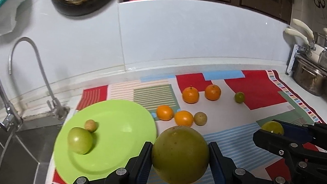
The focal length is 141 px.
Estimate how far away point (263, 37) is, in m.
0.43
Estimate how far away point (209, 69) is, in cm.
44.7
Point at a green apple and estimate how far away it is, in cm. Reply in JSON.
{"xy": [80, 140], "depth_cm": 19.1}
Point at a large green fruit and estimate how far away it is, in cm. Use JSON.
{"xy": [180, 155], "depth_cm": 9.2}
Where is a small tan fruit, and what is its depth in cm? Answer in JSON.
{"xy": [90, 125], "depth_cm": 24.1}
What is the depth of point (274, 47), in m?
0.47
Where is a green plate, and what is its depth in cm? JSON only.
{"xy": [117, 136], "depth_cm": 24.8}
